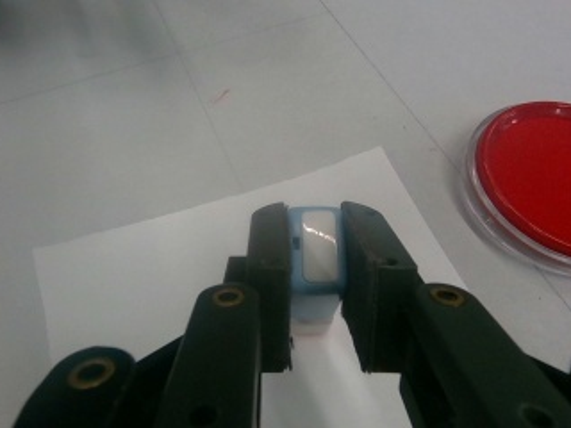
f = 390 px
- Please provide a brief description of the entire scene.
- A dark two-fingered gripper holds a small light blue and white object above a sheet of white paper. The paper lies on a pale surface marked with thin lines, and a round red item with a clear rim is at the right.
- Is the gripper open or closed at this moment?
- Closed around an object
- Estimate depth: pixel x=118, y=205. No need to be exact.
- Somewhere near 6 inches.
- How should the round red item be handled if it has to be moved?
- It should be kept level and lifted gently by its clear outer rim, without touching the red surface.
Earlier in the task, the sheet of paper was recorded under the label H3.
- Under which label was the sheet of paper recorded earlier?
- The sheet of paper was recorded under the label H3.
